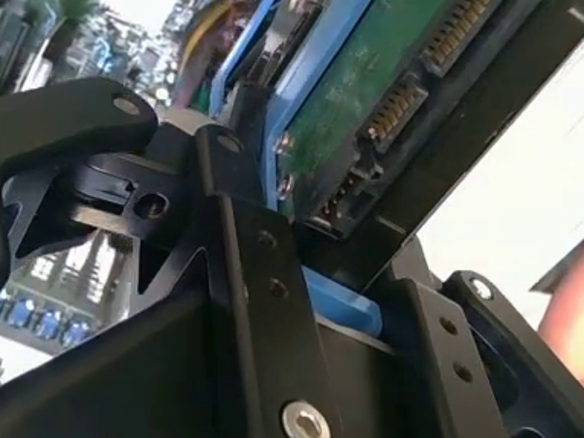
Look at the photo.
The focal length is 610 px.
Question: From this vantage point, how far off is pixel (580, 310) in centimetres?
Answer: 81cm.

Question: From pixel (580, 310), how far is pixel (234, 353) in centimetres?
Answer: 84cm.

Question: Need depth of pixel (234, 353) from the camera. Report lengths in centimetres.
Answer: 7cm.

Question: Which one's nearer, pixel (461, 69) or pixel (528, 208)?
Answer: Pixel (461, 69).

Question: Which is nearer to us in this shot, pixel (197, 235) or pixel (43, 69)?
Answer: Pixel (197, 235).

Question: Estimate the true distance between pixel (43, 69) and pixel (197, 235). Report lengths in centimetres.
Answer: 33cm.

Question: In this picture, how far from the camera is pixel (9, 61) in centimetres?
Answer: 44cm.

